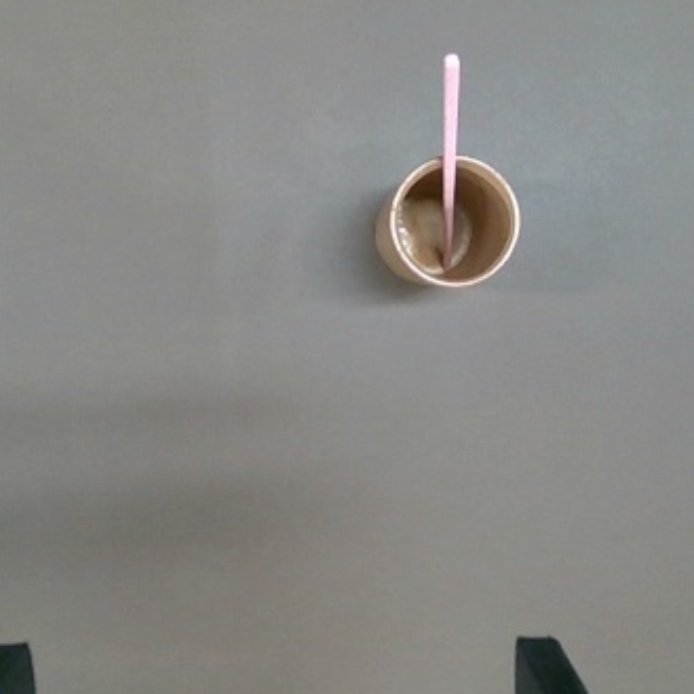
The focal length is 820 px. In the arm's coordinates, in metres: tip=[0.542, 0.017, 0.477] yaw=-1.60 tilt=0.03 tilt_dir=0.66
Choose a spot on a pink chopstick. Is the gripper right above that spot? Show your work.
Pink chopstick: at (454, 60)
Going straight down, the gripper lands at: (323, 378)
Offset right in the image ≈ 0.078 m
Offset up in the image ≈ 0.196 m
Image right, in the arm's axes = (cos(yaw), sin(yaw)) = (cos(-1.60), sin(-1.60)) = (-0.029, -1.000)
Image up, in the arm's axes = (-sin(yaw), cos(yaw)) = (1.000, -0.029)
Move = offset right · image right + offset up · image up = 0.078 · (-0.029, -1.000) + 0.196 · (1.000, -0.029) = (0.194, -0.084) m
Target = tip + move = (0.542, 0.017) + (0.194, -0.084) = (0.736, -0.067) m
Distance to move = √(0.194² + (-0.084)²) = 0.211 m
Lined up (within 0.02 m)? 0.211 ≥ 0.02, so no
